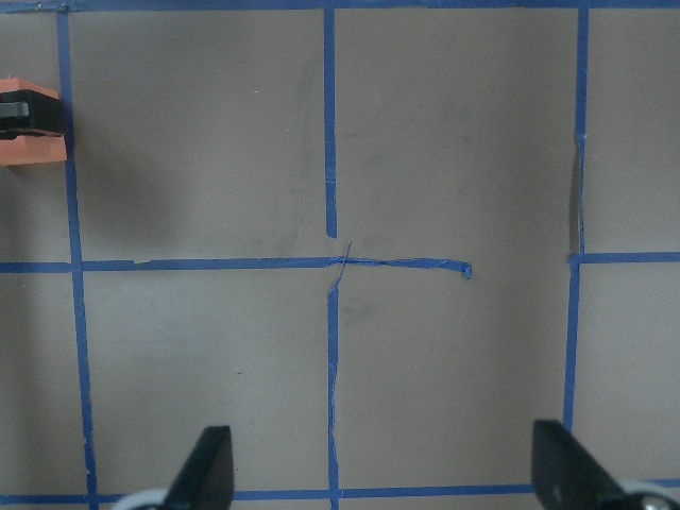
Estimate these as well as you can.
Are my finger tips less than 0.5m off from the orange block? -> yes
